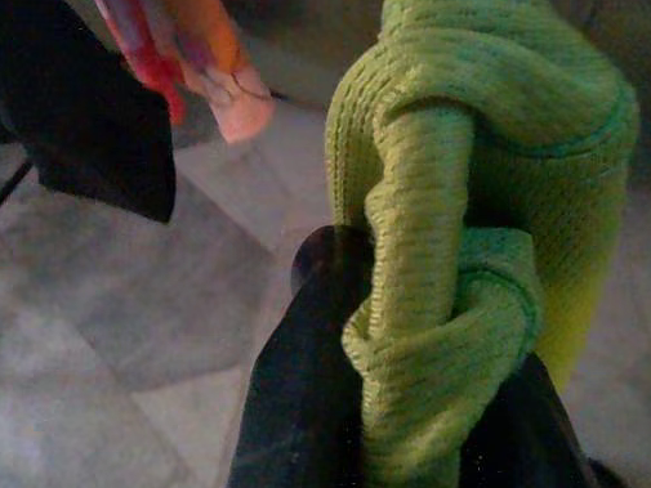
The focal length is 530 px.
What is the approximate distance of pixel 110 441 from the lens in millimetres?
728

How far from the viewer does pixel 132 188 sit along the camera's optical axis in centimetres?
42.6

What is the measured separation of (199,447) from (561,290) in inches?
28.00

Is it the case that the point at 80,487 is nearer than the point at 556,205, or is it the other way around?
the point at 556,205

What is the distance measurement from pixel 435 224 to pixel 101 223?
944 millimetres

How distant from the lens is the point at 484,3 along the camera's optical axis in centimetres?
6.1

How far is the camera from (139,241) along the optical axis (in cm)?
88.6

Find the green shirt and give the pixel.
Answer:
[472, 174]

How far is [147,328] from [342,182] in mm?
788

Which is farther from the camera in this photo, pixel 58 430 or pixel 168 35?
pixel 58 430

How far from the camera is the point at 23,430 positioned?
0.746m

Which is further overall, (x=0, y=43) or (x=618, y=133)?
(x=0, y=43)

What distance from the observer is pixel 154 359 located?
0.781 meters

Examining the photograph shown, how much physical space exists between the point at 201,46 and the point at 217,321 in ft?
1.439

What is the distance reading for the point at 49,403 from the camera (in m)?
0.762

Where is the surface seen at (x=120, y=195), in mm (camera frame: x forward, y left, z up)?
(433, 168, 40)

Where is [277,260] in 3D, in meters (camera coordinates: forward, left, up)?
(0.843, 0.076, -0.026)

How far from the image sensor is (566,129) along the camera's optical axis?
0.192 ft
